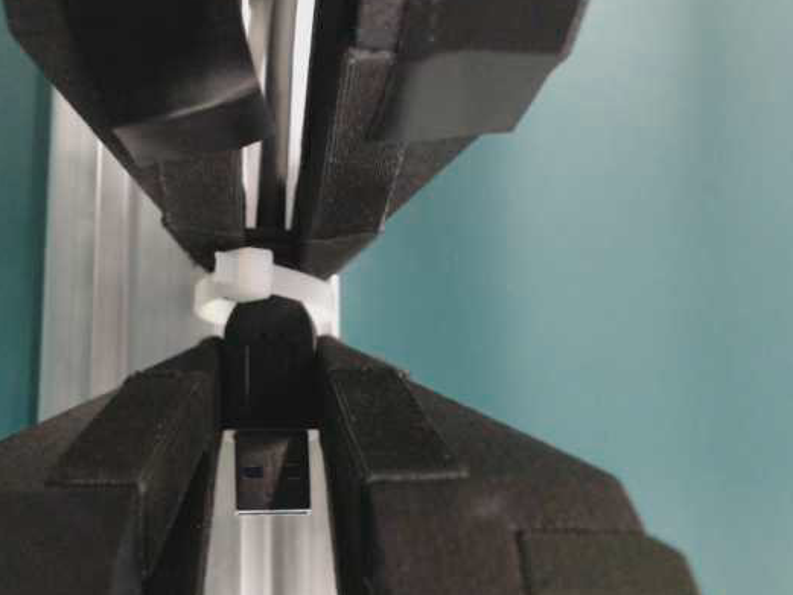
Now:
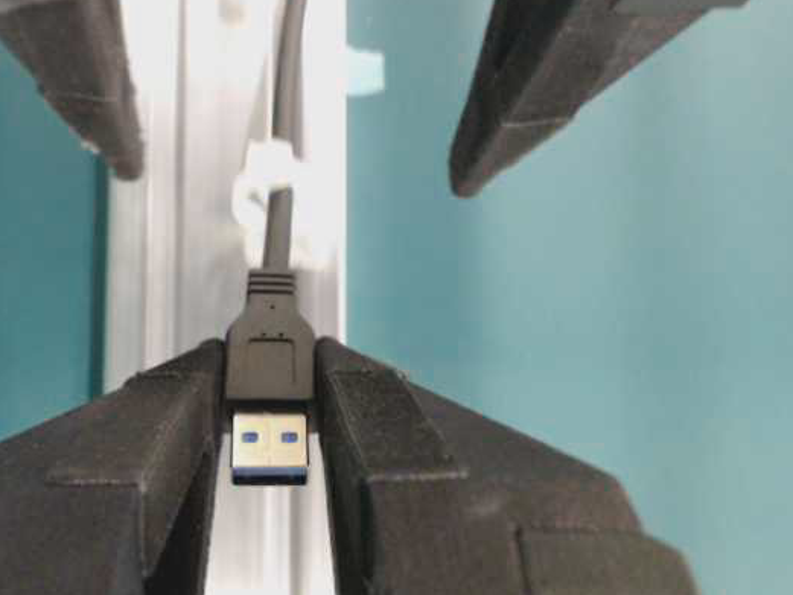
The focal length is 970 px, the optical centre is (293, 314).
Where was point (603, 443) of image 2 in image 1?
hidden
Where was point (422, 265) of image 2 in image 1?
[431, 348]
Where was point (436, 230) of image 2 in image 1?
[447, 305]
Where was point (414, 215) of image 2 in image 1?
[421, 286]
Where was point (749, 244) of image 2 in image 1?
out of view
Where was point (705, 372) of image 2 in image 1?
[783, 477]
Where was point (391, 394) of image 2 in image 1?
on the gripper
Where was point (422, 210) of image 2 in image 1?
[430, 281]
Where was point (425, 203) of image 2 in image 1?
[434, 271]
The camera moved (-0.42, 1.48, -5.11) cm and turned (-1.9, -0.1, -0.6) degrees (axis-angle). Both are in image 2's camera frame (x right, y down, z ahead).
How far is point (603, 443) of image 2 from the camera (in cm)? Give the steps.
Match in image 1: hidden, so can't triangulate
Estimated depth ≈ 26.5 cm
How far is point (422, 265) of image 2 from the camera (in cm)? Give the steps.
Match in image 1: (431, 348)
Lens distortion: small
With the camera's turn undone = (431, 348) rotated by (1.9, 0.1, 0.6) degrees = (432, 317)
Shift in y = 317 - 265 = 52 px
Pixels from centre = 317 - 314 = 3 px
Depth = (focal length * move down - pixels from centre * move ahead) / shift = (970 * 1.48 - 3 * (-5.11)) / 52 = (1435.6 - (-15.33)) / 52 = 1450.93 / 52 = 27.9 cm
